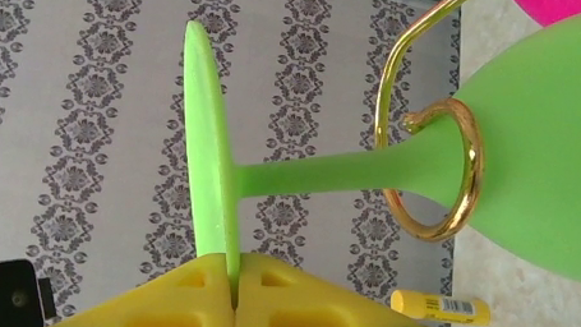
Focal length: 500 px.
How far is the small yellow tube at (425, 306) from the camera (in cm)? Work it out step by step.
True size: about 10.8 cm
Edges: (391, 302), (489, 314)
Size in the image = sqrt((489 - 391)^2 + (314 - 302)^2) = 99 px
Distance from the camera = focal length * true size / size in the image = 500 * 10.8 / 99 = 54.5 cm
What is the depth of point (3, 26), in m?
0.64
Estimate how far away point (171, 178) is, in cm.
64.2
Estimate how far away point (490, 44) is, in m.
0.62
